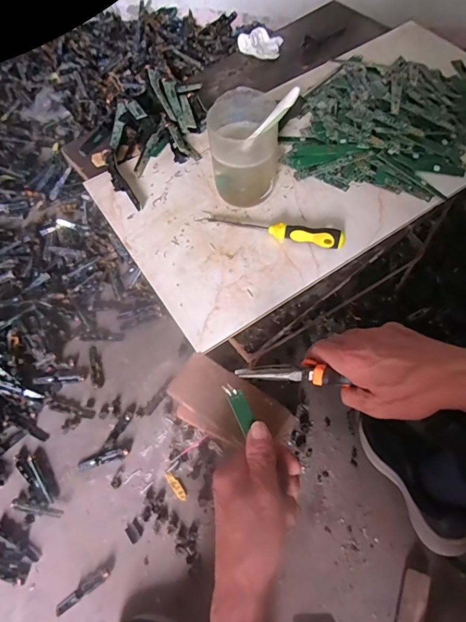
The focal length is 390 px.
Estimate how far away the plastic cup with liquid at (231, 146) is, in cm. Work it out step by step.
Edge pixels: (239, 86), (247, 207)
Physical span ≈ 14.2 cm
Apparent span = √((247 − 239)² + (207 − 86)²) = 121 px
Distance = focal length × physical span / apparent span = 390 × 14.2 / 121 = 45.8 cm
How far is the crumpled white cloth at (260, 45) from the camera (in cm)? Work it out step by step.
Edge pixels: (237, 42), (283, 42)
Physical span ≈ 7.6 cm
Apparent span = 283 − 237 = 46 px
Distance = focal length × physical span / apparent span = 390 × 7.6 / 46 = 64.4 cm
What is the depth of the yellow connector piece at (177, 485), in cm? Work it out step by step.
Edge pixels: (167, 472), (185, 501)
Physical span ≈ 6.6 cm
Apparent span = √((185 − 167)² + (501 − 472)²) = 34 px
Distance = focal length × physical span / apparent span = 390 × 6.6 / 34 = 75.7 cm
